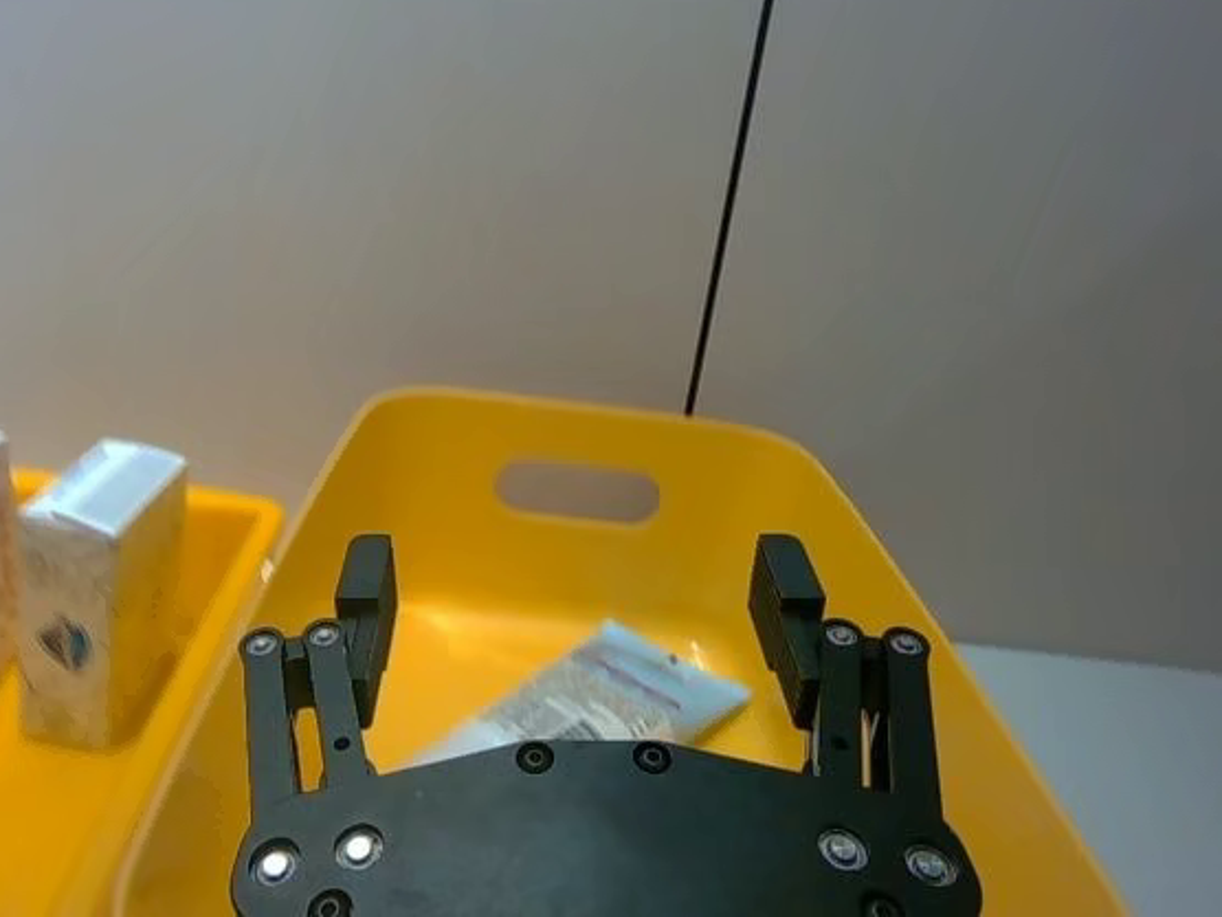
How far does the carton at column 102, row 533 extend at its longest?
~4.5 inches

